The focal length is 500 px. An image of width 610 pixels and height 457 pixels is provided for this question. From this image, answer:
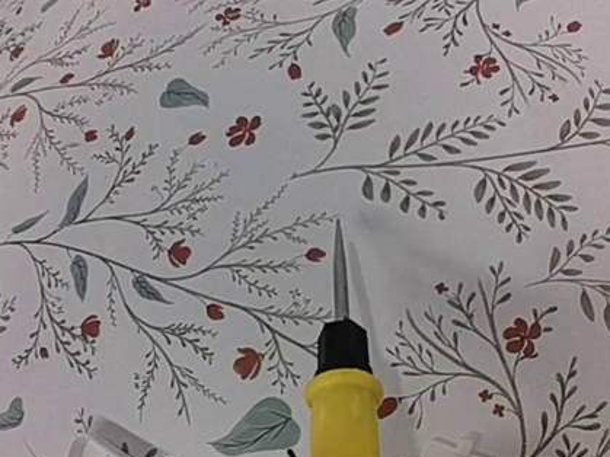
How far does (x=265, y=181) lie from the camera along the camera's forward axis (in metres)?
0.202

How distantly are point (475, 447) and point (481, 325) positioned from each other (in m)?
0.041

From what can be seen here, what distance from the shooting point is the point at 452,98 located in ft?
0.630

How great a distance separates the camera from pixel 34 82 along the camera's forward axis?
287 mm

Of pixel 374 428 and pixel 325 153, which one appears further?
pixel 325 153

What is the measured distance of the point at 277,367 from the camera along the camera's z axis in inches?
6.75

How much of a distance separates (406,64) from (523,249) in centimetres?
9.5

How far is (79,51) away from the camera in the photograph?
0.282 metres

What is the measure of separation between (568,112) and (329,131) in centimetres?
9.8

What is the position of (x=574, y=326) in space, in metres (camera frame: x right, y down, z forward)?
(0.089, 0.033, 0.147)

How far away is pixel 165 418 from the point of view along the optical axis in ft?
0.577

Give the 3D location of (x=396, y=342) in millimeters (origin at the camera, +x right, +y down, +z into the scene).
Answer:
(31, 39, 163)

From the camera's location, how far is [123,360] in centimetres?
19.0

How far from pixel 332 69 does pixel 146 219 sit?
4.18 inches

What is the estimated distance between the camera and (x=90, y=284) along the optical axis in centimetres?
20.9

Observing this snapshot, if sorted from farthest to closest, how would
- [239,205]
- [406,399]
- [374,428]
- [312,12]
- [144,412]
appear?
[312,12], [239,205], [144,412], [406,399], [374,428]

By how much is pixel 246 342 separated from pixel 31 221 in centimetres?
14.4

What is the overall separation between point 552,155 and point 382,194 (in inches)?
2.67

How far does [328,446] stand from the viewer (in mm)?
94

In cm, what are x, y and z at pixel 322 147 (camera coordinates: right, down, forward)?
(0.7, -3.3, 20.1)

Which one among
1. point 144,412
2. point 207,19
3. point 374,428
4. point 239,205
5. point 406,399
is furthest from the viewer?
point 207,19

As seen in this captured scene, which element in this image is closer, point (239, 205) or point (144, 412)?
point (144, 412)

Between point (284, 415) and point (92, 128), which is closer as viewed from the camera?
point (284, 415)
